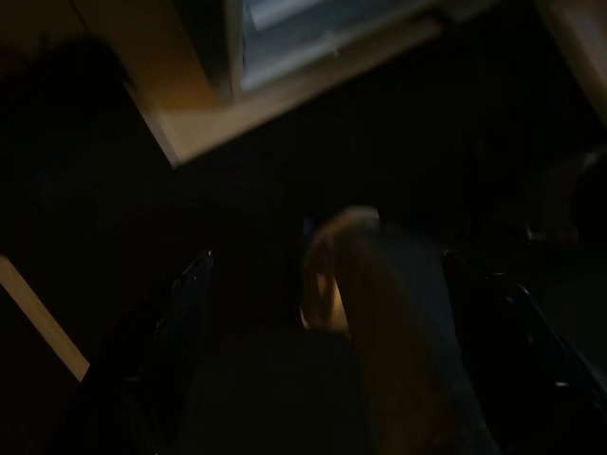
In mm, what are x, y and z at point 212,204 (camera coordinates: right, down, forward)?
(-150, -32, 615)

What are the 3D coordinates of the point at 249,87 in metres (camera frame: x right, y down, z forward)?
(-0.080, -0.191, 0.540)

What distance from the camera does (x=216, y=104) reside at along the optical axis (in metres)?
0.596

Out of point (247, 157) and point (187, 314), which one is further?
point (247, 157)

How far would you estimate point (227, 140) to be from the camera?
0.605m

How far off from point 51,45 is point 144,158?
0.618ft

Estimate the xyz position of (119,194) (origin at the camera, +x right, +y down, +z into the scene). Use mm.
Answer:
(-289, -45, 591)

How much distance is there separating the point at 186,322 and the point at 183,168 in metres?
0.548

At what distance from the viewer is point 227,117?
601 millimetres

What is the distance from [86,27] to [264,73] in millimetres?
255

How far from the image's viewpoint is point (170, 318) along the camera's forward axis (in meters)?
0.079

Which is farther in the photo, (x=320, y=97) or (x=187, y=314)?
(x=320, y=97)

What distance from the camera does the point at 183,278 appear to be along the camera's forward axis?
0.092 m

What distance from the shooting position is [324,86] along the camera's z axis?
62.3cm

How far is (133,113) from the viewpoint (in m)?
0.571

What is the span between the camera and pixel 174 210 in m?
0.610

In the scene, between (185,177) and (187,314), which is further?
(185,177)

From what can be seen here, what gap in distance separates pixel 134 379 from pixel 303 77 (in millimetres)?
602

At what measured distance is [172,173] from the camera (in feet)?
1.959

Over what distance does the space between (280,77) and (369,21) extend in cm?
14.3

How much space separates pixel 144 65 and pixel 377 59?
35.8 cm
